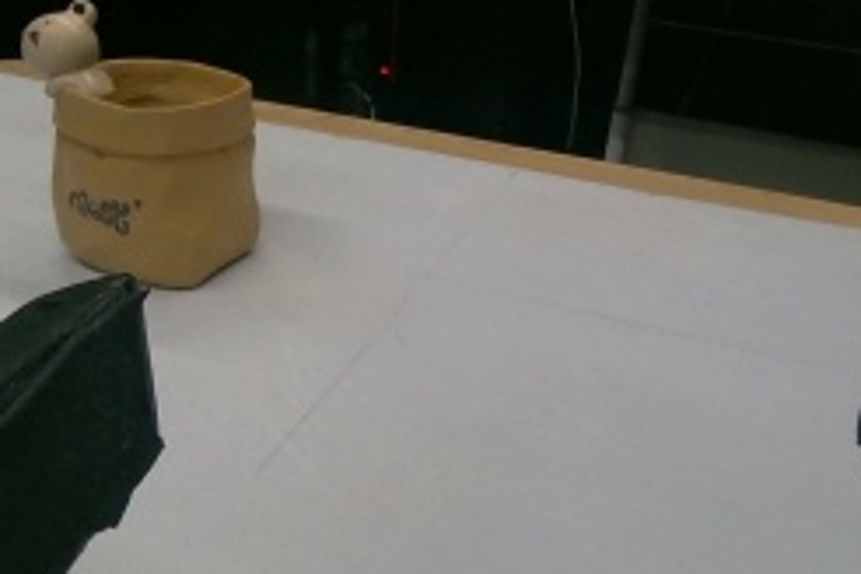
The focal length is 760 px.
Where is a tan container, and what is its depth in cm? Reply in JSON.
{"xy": [152, 152], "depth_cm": 28.4}
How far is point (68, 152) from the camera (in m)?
0.298
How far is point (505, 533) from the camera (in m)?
0.209
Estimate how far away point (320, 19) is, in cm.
190.6
